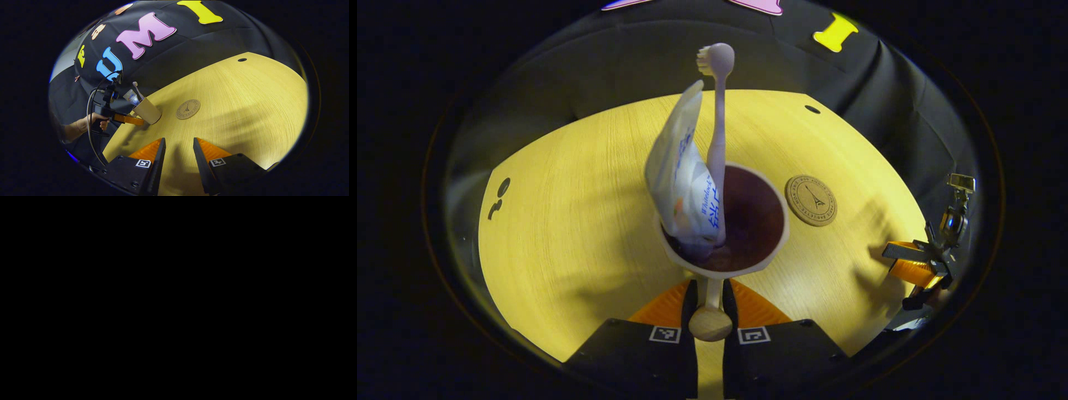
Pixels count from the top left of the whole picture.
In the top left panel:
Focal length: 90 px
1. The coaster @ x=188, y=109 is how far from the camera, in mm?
260
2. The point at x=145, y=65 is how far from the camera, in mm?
542
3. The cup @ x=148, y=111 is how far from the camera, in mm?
293
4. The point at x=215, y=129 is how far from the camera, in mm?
149
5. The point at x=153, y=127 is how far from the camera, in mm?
292
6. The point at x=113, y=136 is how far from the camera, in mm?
517
